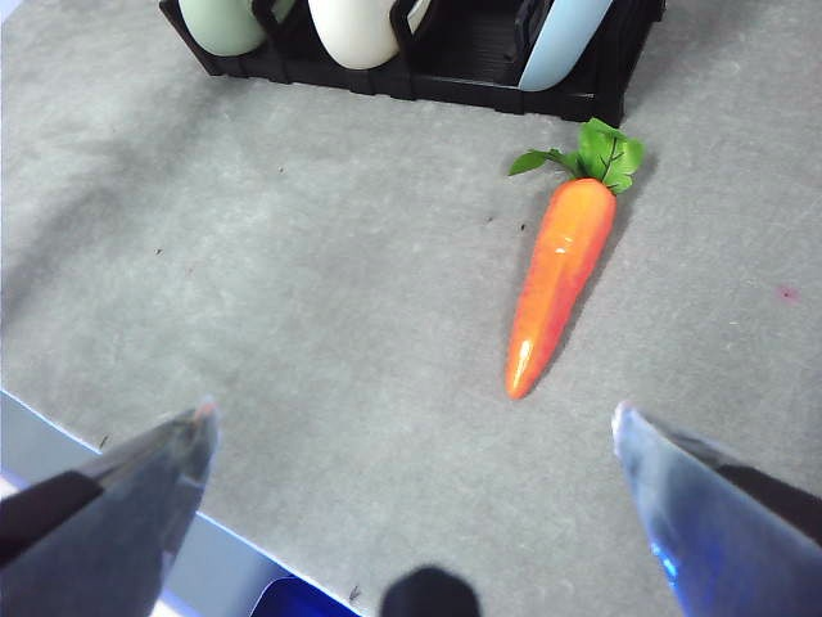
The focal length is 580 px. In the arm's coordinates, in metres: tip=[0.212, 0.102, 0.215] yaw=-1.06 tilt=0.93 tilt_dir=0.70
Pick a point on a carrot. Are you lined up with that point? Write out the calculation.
Carrot: pixel (559, 275)
Where the gripper would land if it went straight down: (512, 550)
Error right in the picture ≈ 0.043 m
Error up in the picture ≈ 0.146 m
Picture right, in the arm's axes = (cos(yaw), sin(yaw)) = (cos(-1.06), sin(-1.06)) = (0.489, -0.872)
Picture up, in the arm's axes = (-sin(yaw), cos(yaw)) = (0.872, 0.489)
Move = error right × picture right + error up × picture up = 0.043 × (0.489, -0.872) + 0.146 × (0.872, 0.489) = (0.148, 0.034) m
New position = tip + move = (0.212, 0.102) + (0.148, 0.034) = (0.360, 0.136) m
Distance to move = √(0.148² + 0.034²) = 0.152 m
Lined up (within 0.02 m)? 0.152 ≥ 0.02, so no
